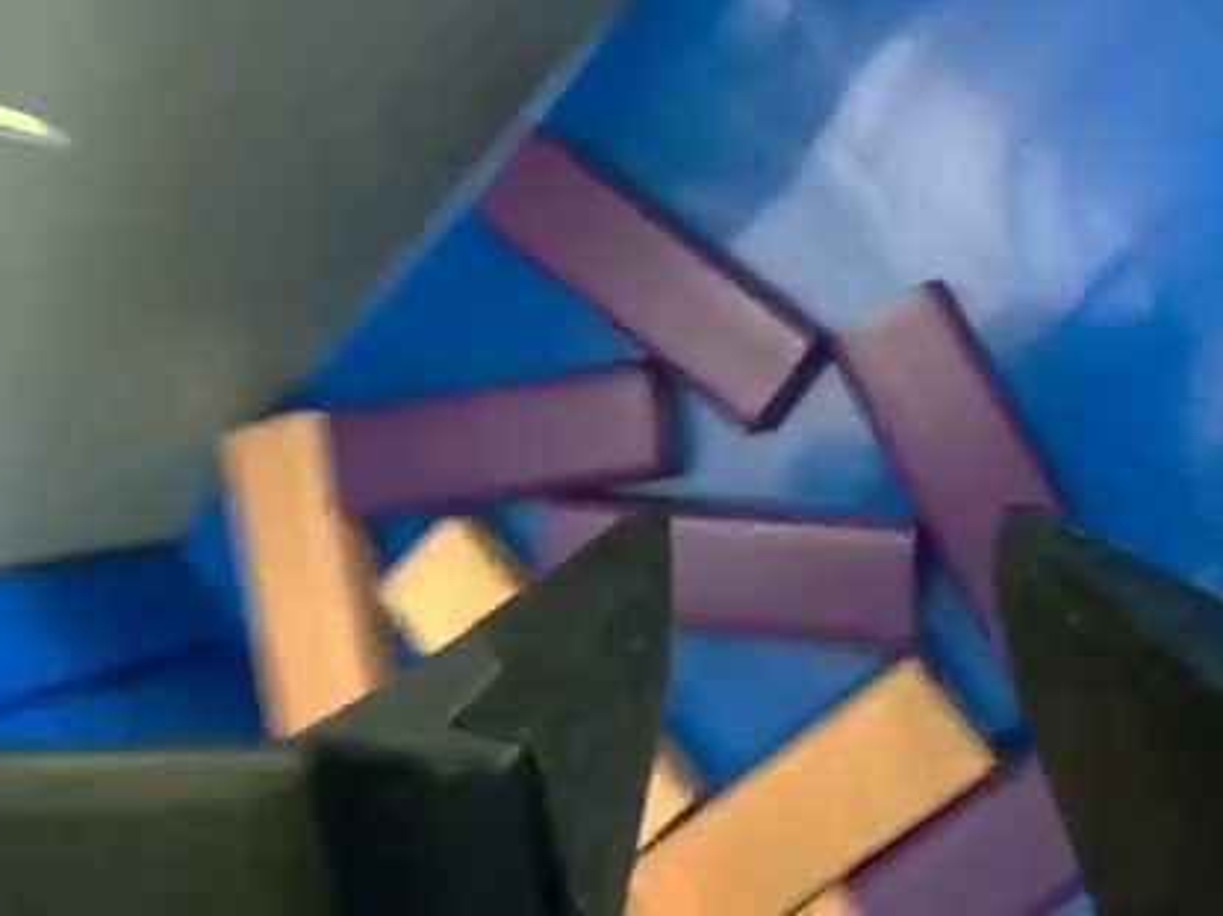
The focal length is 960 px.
quick one: in the image, would the pinkish-purple block at (797, 578) go down or up to get to the purple block at (685, 301)? up
Centring the pinkish-purple block at (797, 578) horizontally in the frame: does it need to travel right or left? left
